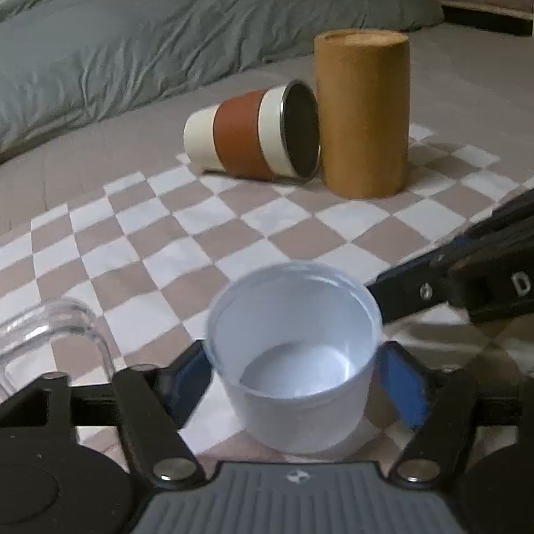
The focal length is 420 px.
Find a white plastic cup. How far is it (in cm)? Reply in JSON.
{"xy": [293, 337], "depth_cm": 17.7}
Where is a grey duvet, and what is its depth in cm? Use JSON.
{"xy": [71, 55], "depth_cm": 75.3}
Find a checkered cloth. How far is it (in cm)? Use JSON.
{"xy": [145, 249], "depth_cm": 28.2}
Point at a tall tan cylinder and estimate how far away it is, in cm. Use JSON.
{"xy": [363, 72], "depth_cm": 25.1}
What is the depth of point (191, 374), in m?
0.12
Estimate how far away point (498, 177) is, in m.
0.32
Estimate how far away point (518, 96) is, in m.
0.69
